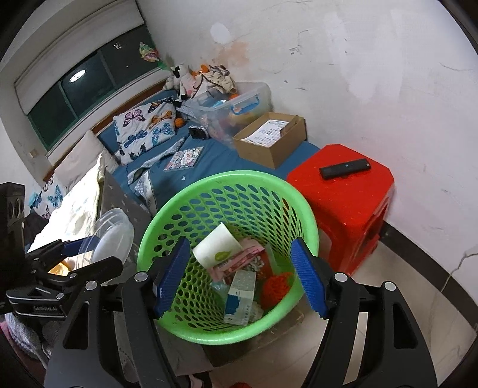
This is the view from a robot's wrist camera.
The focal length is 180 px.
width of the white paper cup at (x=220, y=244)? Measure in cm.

approx. 5.8 cm

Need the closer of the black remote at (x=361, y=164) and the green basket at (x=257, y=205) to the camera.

the green basket

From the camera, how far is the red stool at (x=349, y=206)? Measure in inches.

approx. 15.7 in

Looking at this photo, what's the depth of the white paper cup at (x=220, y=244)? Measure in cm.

approx. 32.7 cm

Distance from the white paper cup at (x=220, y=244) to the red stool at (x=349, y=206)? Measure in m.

approx. 0.320 m

